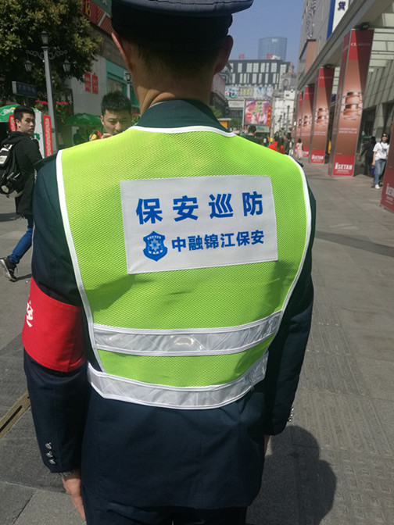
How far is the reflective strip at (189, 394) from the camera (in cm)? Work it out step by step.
Edges: (90, 384), (265, 371)
Actual size ≈ 34.0 cm
Size in the image = sqrt((265 - 90)^2 + (384 - 371)^2) = 175 px
Focal length ≈ 410 px
Depth = focal length * actual size / size in the image = 410 * 34.0 / 175 = 79.7 cm
